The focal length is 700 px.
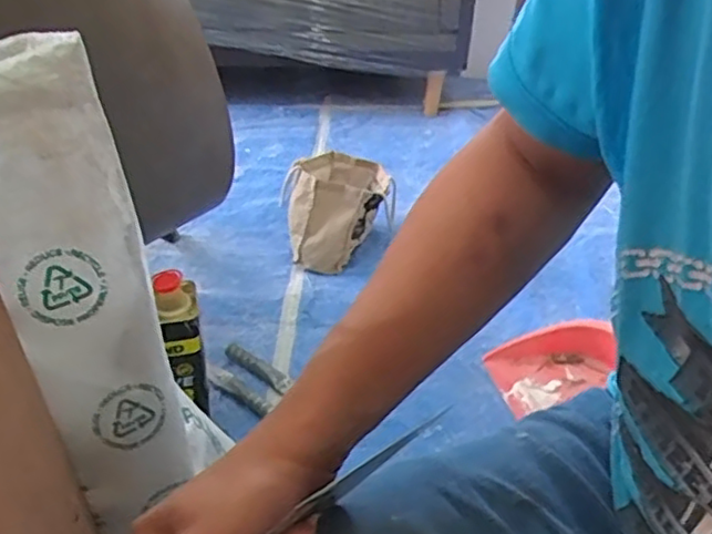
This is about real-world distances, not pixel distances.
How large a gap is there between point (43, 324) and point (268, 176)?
4.092 ft

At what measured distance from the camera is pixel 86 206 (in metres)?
0.482

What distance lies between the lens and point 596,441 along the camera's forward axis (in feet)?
1.508

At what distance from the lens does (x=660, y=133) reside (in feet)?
0.929

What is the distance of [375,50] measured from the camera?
6.481ft

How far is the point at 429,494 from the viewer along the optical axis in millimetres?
423

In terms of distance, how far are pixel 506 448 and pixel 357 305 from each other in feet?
0.505

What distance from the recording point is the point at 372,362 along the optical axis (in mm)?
383

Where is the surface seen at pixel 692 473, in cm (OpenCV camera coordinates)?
(14.4, 8.9, 30.3)

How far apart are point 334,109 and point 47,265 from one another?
1.606m

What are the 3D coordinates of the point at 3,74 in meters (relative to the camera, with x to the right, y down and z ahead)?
(-0.209, -0.114, 0.411)

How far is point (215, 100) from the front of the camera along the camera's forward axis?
3.597 ft

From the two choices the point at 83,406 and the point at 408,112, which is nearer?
the point at 83,406

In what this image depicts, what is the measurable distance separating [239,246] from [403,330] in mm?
1093

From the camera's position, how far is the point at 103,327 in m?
0.513

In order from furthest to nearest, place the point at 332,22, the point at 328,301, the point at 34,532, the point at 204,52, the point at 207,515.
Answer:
the point at 332,22
the point at 328,301
the point at 204,52
the point at 34,532
the point at 207,515

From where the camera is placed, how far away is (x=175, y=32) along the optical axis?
0.957 meters

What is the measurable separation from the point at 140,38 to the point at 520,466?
2.287ft

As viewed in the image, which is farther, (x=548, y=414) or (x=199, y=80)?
(x=199, y=80)

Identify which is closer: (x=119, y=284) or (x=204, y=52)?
(x=119, y=284)

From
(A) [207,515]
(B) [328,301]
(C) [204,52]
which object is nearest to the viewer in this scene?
(A) [207,515]

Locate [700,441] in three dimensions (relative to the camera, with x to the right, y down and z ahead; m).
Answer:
(0.142, 0.072, 0.292)

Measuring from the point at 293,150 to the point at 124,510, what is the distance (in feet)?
4.681
